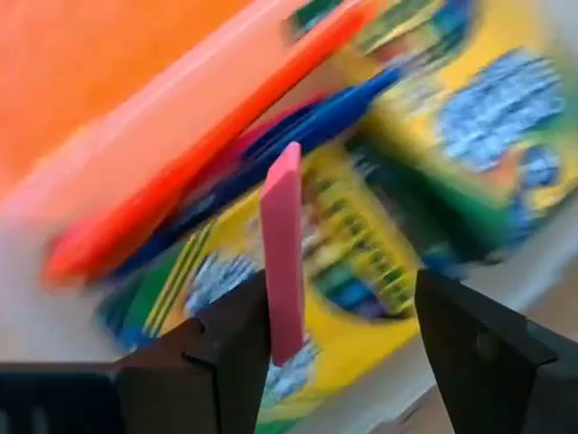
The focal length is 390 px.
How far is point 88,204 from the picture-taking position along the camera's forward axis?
14.7cm

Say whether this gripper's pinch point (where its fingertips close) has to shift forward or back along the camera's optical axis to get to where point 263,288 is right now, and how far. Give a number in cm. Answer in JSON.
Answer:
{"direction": "back", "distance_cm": 1.9}

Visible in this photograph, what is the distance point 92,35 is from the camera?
160 millimetres

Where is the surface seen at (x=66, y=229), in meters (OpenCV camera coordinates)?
(-0.081, 0.005, 0.148)

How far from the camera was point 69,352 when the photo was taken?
0.512 feet

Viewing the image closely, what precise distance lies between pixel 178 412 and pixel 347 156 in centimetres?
9.6

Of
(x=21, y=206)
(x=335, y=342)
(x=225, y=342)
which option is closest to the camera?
(x=225, y=342)

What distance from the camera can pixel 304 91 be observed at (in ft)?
0.43

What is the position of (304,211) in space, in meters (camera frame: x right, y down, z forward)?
(0.005, -0.002, 0.127)

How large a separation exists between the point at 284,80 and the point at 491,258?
0.294 ft

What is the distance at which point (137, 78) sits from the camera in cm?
16.0

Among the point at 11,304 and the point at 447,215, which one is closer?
the point at 447,215

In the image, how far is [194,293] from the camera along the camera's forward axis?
12.7cm

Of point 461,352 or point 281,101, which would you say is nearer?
point 461,352

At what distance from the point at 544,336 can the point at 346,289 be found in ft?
0.22

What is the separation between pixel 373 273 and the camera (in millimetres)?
126

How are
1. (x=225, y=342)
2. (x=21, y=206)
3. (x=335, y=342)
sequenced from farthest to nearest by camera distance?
(x=21, y=206) → (x=335, y=342) → (x=225, y=342)

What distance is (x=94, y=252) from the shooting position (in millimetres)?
136

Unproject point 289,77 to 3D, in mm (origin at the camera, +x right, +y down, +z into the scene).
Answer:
(0, -44, 123)

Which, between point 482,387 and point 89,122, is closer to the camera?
point 482,387

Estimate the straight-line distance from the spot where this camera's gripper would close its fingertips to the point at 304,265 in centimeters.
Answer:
2.3

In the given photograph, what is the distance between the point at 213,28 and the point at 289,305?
0.12 m

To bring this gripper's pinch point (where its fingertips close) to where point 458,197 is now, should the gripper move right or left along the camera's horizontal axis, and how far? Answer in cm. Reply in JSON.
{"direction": "right", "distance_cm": 3.8}

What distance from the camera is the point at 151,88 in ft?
0.50

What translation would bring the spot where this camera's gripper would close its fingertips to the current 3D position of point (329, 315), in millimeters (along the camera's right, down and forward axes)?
(-5, 12, 18)

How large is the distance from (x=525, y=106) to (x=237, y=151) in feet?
0.33

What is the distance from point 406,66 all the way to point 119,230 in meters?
0.11
